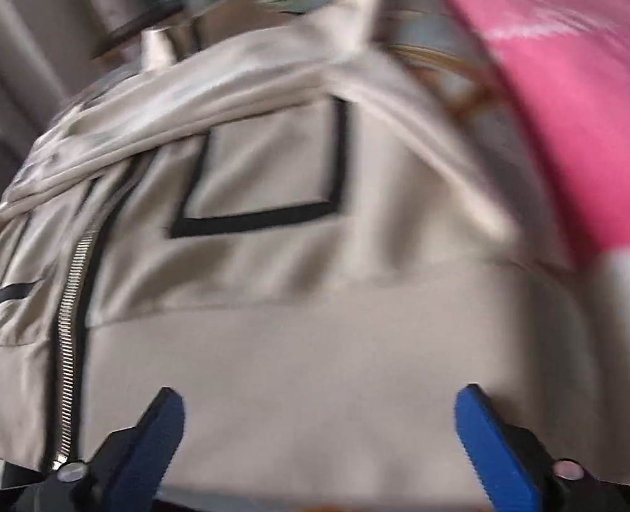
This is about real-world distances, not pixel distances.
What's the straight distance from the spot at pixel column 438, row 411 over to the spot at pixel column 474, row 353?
About 2.5 cm apart.

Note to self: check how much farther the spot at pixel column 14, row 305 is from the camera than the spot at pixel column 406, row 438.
The spot at pixel column 14, row 305 is farther by 11.4 cm.

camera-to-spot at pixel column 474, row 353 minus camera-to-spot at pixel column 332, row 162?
Looks like -9.7 cm.

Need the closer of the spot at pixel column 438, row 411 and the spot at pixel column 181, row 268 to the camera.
It looks like the spot at pixel column 438, row 411 is nearer.

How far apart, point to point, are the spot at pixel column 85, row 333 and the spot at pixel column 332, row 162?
About 17.6 cm.

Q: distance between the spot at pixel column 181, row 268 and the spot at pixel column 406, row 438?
I get 14.3 cm.

